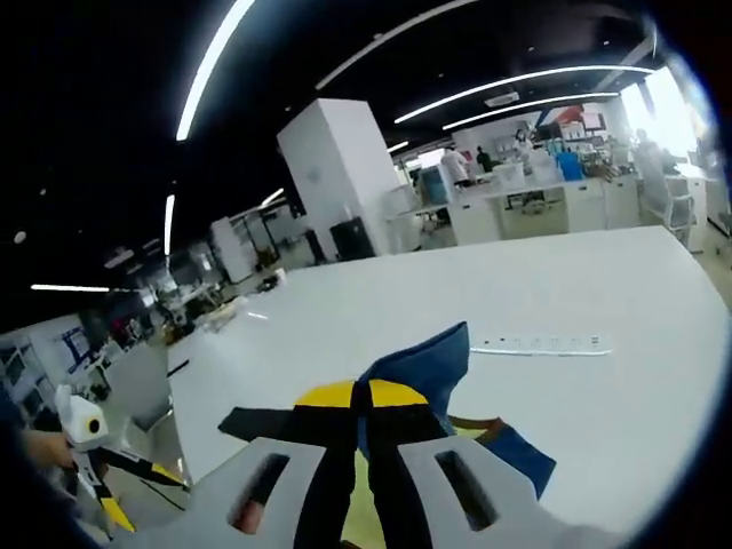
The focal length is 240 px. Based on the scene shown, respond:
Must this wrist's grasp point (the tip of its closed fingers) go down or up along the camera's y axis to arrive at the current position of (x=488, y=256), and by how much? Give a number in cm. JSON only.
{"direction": "up", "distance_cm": 12.3}

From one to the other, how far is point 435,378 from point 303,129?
341.3cm

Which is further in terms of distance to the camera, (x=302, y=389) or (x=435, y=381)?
(x=302, y=389)

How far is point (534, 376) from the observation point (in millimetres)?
292

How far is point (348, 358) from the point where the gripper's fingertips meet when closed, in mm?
455

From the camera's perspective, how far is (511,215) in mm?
3628

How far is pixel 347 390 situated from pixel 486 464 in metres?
0.065

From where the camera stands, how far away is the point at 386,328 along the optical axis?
61.8 centimetres

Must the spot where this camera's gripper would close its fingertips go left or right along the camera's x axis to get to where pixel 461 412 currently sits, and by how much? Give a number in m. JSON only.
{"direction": "right", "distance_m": 0.142}

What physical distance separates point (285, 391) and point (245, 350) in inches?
15.09

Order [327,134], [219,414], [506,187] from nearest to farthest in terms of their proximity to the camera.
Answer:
[219,414]
[506,187]
[327,134]

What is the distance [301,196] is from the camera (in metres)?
3.350

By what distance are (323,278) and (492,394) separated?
3.580 feet

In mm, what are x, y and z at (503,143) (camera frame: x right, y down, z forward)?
(3643, -3391, 4726)

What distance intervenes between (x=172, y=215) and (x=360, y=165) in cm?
409.3

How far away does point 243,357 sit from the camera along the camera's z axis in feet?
2.479

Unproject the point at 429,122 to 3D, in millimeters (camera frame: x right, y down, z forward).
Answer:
(1705, -3831, 5016)

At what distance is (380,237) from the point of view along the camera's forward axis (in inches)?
115.38

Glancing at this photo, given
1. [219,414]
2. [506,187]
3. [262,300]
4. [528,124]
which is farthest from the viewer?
[528,124]

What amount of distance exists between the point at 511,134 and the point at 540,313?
6.442 meters

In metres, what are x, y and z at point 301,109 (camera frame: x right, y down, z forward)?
(-0.830, -2.319, 2.714)

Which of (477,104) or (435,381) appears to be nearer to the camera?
(435,381)

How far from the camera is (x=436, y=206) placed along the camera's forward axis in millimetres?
2217

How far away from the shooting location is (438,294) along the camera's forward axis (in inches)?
26.64

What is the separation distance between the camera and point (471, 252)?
2.836 feet

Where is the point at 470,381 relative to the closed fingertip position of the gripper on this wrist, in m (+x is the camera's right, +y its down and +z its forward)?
(0.175, 0.124, 0.227)

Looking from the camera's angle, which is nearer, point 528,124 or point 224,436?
point 224,436
